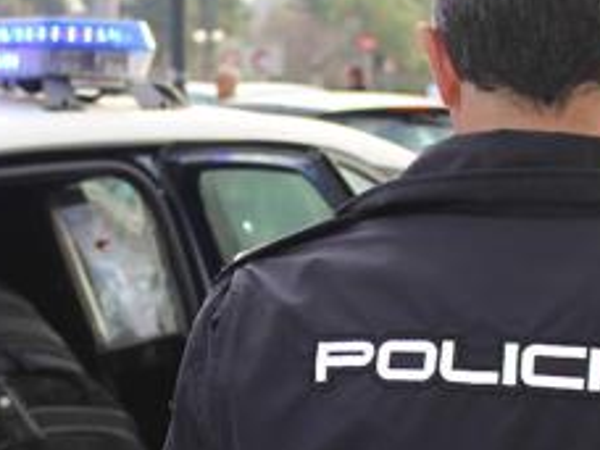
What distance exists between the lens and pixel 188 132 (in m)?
3.90

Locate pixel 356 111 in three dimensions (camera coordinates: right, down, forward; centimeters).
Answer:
(28, -56, 927)

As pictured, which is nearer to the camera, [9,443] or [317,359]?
[317,359]

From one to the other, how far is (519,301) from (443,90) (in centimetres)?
26

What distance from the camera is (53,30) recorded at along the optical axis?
3.91 meters

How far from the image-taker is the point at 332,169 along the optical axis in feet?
13.8

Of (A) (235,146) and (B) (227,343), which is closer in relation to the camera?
(B) (227,343)

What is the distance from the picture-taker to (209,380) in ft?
6.04

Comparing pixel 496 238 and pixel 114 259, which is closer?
pixel 496 238

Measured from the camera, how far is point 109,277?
4024mm

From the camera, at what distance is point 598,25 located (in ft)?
5.89

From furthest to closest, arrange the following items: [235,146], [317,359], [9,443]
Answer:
[235,146]
[9,443]
[317,359]

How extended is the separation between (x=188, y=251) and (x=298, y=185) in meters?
0.42

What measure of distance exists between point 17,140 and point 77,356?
791 mm

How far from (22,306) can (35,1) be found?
4701 cm

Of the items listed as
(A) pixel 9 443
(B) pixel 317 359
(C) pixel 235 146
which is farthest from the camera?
(C) pixel 235 146

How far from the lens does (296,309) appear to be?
1.80 m

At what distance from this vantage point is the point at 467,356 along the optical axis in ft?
5.70

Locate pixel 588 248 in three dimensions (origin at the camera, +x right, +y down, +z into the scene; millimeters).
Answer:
(270, 23, 1773)

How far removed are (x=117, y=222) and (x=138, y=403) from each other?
1.33ft

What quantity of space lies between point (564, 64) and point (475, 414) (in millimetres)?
349

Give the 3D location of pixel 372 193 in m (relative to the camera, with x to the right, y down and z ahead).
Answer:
(0.07, -0.03, 1.88)

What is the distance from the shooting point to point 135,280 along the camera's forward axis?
4022 mm
